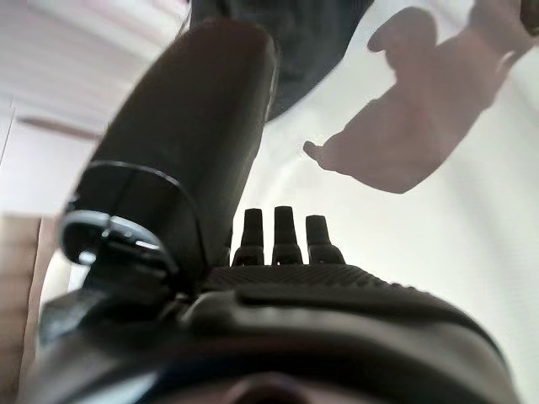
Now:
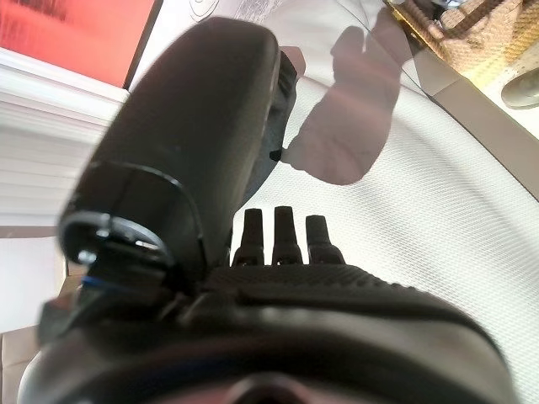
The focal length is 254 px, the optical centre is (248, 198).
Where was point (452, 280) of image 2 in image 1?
[496, 211]
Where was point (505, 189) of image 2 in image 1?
out of view
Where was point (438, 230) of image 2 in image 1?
[498, 159]
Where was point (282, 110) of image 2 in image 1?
[358, 2]
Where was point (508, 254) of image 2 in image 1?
out of view
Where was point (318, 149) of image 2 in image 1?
[387, 54]
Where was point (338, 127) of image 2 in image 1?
[418, 33]
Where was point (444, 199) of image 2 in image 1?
[515, 131]
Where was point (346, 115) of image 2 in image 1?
[430, 22]
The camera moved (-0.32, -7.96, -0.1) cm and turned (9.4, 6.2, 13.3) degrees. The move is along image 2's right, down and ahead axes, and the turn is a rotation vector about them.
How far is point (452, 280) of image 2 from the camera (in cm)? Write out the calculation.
Same point in image 1: (496, 211)
Lens distortion: small
With the camera's turn undone = (496, 211) rotated by (-9.4, -6.2, -13.3) degrees = (449, 200)
Parallax in y = 200 - 280 = -80 px
Pixels from centre = 200 - 198 = 2 px
Depth = (focal length × move down - pixels from centre × move ahead) / parallax = (254 × (-7.96) - 2 × (-0.1)) / (-80) = (-2021.84 - (-0.2)) / (-80) = -2021.64 / (-80) = 25.3 cm
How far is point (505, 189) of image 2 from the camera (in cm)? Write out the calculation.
Same point in image 1: out of view, so can't triangulate
Depth by eye ≈ 30.7 cm
